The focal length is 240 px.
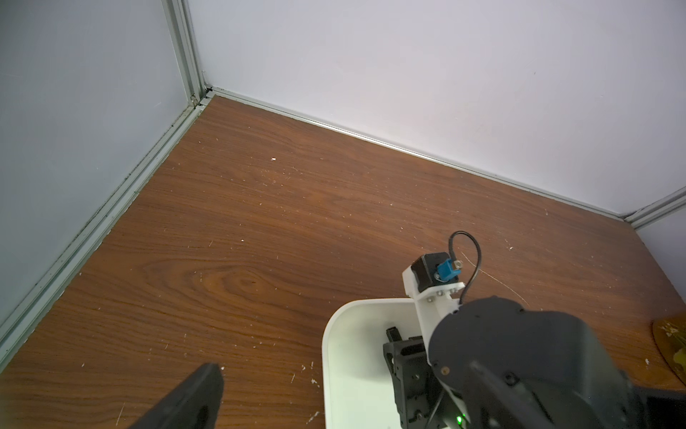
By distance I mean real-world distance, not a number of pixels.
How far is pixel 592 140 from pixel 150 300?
85.5cm

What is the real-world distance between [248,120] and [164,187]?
20.9 centimetres

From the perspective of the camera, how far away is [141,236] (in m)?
0.323

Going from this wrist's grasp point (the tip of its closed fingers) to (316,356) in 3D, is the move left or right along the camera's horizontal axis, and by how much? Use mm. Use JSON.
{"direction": "left", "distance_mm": 33}

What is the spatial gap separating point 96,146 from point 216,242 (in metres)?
0.204

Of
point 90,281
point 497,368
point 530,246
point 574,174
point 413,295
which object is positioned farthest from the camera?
point 574,174

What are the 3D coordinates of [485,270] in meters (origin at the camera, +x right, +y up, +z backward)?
(0.258, -0.072, -0.436)

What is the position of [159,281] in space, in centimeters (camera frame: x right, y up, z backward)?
(-22.9, -6.1, -29.9)

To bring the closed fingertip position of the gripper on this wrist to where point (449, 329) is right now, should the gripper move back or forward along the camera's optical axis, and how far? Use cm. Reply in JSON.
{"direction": "forward", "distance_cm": 4.6}

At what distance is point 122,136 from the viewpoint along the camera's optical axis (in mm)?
368

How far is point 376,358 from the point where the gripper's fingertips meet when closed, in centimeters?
23.3

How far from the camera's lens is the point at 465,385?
0.089 m

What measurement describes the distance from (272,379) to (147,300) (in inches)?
6.78

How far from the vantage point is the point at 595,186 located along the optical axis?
2.006ft

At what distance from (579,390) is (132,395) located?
346 millimetres

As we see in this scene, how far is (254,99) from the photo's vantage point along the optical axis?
1.762 ft

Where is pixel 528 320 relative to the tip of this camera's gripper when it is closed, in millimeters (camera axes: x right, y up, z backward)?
(90, 9, -21)

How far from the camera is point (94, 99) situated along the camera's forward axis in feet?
1.048

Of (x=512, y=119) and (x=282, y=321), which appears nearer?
(x=282, y=321)

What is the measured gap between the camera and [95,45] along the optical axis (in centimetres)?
30.8

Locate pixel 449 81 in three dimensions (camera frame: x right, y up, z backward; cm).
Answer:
(21.0, 27.0, -47.3)

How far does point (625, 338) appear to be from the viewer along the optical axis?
0.435 metres

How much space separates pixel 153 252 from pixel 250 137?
0.259 metres

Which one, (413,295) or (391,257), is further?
(391,257)

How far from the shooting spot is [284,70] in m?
0.494

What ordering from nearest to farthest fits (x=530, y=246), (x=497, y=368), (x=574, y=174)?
(x=497, y=368) → (x=530, y=246) → (x=574, y=174)

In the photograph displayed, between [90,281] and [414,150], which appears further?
[414,150]
